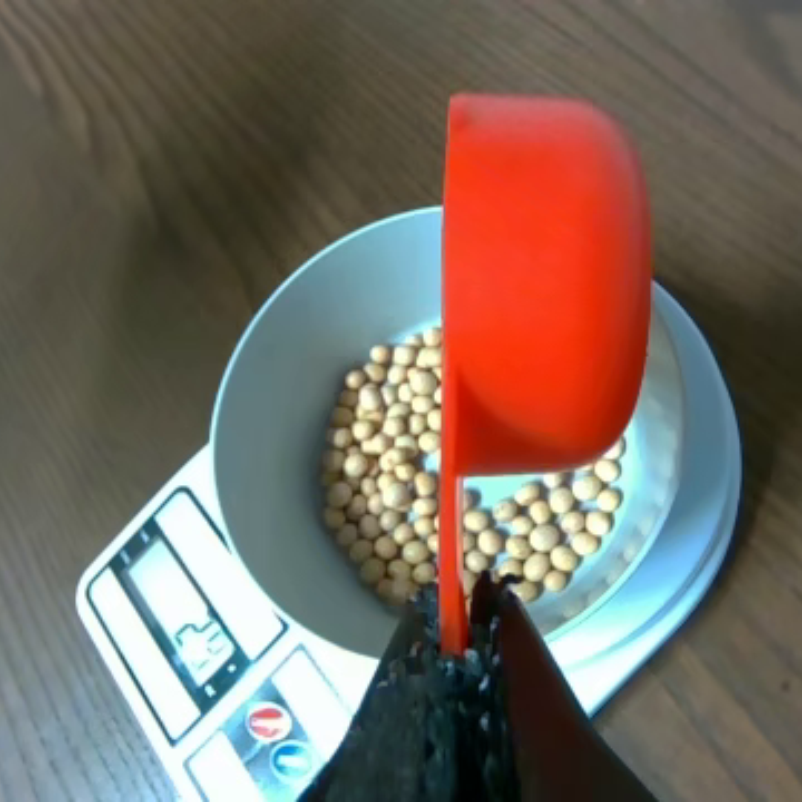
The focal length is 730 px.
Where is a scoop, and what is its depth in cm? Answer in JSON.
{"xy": [544, 268], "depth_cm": 10.2}
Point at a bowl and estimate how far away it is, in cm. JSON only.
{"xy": [275, 379], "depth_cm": 20.7}
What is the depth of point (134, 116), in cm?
37.1
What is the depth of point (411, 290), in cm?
22.1
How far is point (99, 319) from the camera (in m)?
0.327
